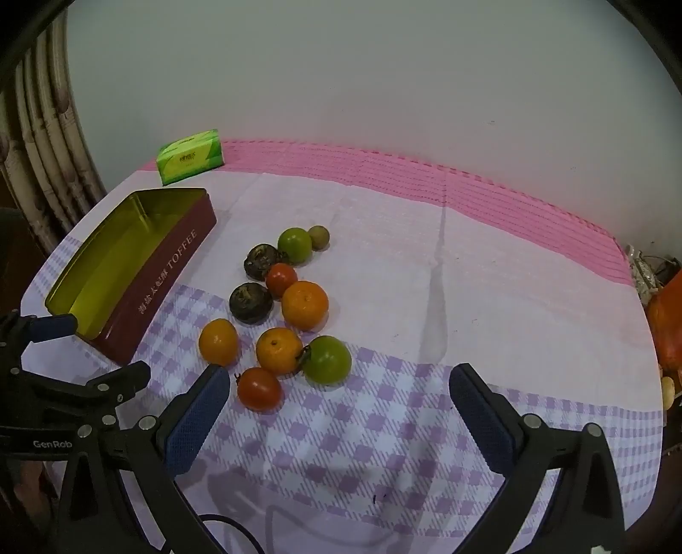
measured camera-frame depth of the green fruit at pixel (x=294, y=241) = 26 cm.
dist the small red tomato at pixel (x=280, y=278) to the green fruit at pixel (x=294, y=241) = 5 cm.
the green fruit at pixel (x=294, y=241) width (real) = 4 cm.
